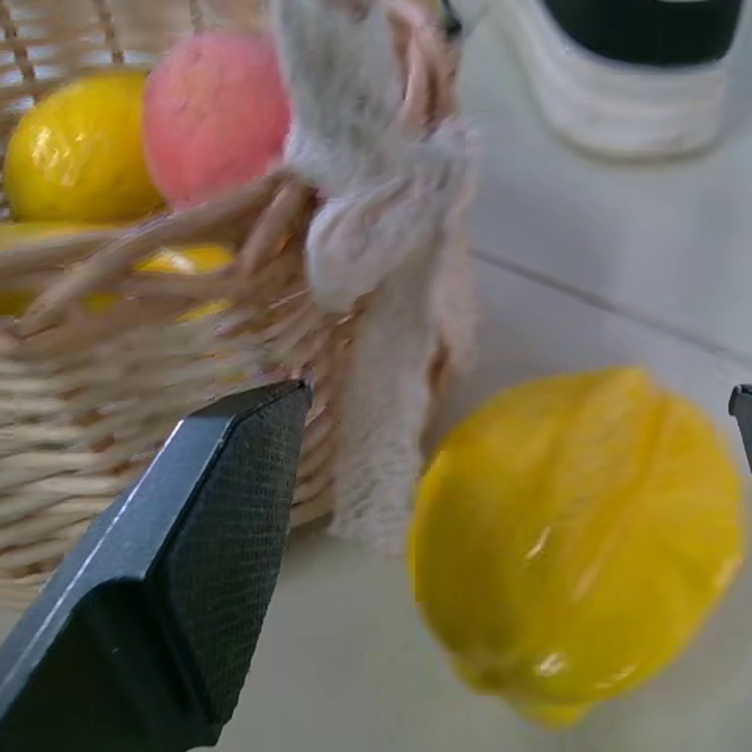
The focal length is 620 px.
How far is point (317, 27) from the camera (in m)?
0.101
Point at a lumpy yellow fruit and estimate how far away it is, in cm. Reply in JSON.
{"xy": [583, 535], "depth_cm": 13.9}
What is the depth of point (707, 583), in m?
0.143
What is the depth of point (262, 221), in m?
0.110
